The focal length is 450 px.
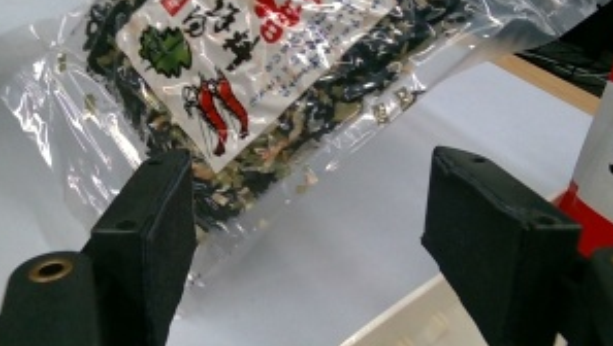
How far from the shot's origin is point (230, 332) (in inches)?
9.22

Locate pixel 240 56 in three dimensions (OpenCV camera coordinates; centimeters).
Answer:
(-3.4, -6.0, 22.4)

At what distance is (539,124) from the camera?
1.321ft

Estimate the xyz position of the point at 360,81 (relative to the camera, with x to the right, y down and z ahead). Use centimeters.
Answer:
(2.5, -4.3, 20.9)

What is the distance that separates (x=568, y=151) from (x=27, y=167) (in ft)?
1.370

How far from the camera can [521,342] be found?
79mm

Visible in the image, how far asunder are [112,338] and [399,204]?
0.852ft

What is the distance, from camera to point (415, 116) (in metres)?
0.392

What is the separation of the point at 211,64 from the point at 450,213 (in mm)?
170

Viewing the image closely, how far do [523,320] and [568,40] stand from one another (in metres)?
2.315

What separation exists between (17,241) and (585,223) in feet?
1.054

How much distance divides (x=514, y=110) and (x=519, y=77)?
0.259 ft

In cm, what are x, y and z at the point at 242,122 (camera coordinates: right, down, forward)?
(-3.2, -2.6, 22.3)

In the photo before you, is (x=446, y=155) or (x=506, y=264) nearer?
(x=506, y=264)

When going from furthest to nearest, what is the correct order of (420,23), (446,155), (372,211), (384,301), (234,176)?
(372,211) → (384,301) → (234,176) → (420,23) → (446,155)

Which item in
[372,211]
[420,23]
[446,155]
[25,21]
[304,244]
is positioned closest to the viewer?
[446,155]

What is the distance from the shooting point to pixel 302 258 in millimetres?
273

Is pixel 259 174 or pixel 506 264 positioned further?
pixel 259 174

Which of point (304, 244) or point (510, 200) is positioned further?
point (304, 244)

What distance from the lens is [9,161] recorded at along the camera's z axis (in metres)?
0.306

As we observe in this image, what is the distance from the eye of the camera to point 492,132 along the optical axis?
387 millimetres

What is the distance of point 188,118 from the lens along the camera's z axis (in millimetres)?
234

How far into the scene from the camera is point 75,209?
278mm
